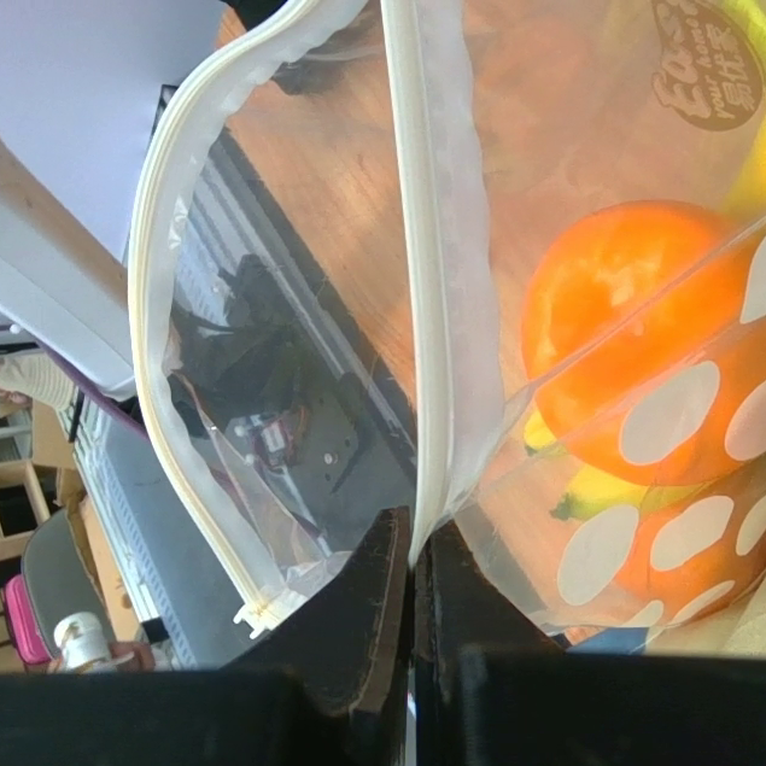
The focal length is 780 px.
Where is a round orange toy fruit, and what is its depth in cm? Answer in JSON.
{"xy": [606, 305], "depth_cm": 19.4}
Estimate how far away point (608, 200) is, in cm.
19.1
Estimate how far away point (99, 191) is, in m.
0.765
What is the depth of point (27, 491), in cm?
383.5
